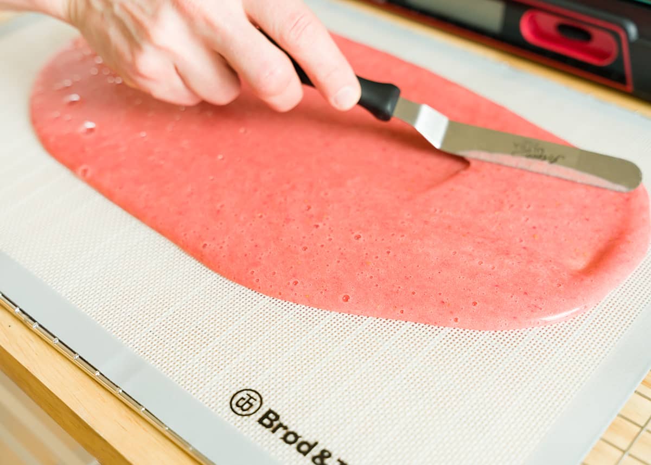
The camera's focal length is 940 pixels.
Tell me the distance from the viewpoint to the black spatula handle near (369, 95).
Approximately 45.9 centimeters
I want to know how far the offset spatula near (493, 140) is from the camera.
Approximately 45.4 centimeters
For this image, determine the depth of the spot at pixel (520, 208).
Approximately 43.3 centimeters
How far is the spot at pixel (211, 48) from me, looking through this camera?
Approximately 44.9 centimeters
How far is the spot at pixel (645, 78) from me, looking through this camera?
Approximately 49.4 centimeters
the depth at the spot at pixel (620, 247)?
Approximately 41.5 centimeters
